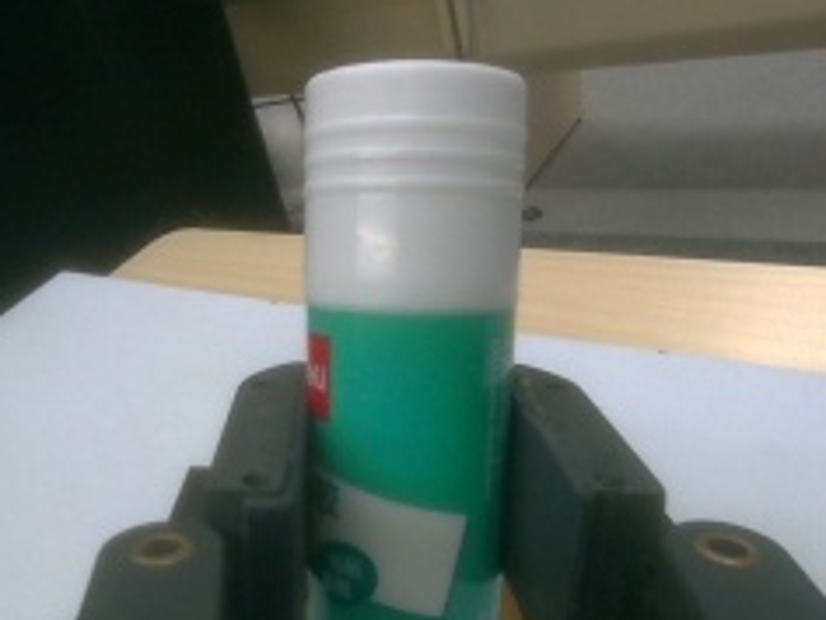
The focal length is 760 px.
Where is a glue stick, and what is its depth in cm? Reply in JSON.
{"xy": [414, 124], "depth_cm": 8.0}
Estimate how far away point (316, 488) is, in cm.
9.2
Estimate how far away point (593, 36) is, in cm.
136.3
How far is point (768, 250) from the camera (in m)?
1.38
